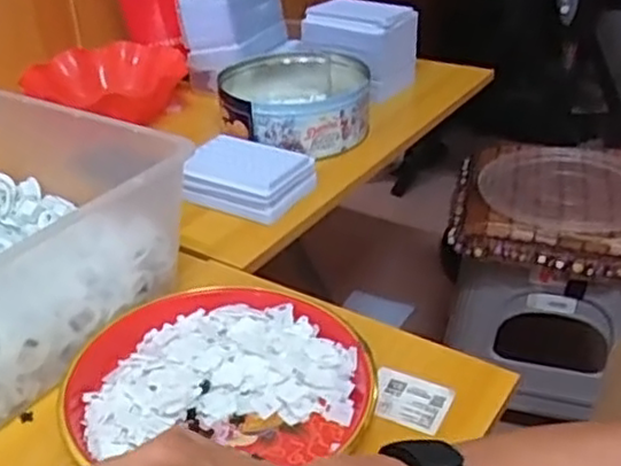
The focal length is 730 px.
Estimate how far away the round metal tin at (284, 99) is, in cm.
92.7
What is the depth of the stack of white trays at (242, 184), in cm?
79.7
